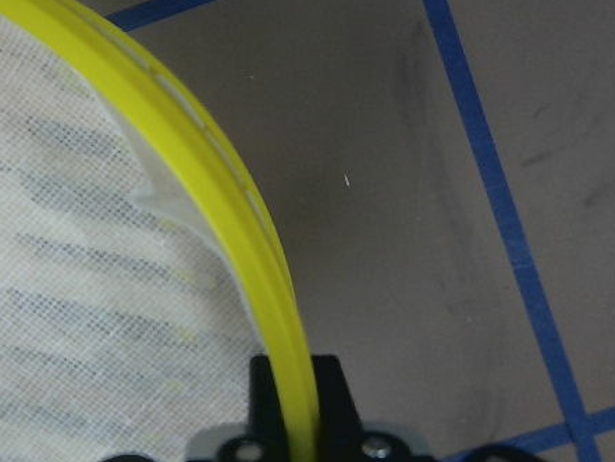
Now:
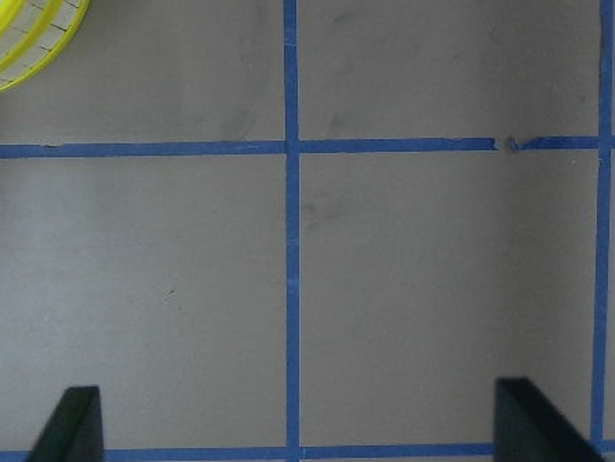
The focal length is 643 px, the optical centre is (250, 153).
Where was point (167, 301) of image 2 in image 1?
out of view
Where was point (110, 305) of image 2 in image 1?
out of view
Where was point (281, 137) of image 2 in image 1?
[557, 417]
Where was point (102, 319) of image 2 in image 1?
out of view
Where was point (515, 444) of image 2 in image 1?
on the gripper
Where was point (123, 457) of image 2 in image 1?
out of view
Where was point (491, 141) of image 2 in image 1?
out of view
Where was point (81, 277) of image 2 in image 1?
out of view
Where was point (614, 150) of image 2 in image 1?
out of view
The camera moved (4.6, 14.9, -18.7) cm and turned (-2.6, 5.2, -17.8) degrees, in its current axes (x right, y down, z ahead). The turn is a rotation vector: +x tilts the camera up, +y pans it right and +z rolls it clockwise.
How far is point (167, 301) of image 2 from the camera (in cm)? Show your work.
Same point in image 1: out of view, so can't triangulate
Estimated depth ≈ 49.4 cm
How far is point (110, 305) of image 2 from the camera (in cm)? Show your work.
Same point in image 1: out of view, so can't triangulate
Estimated depth ≈ 49.4 cm
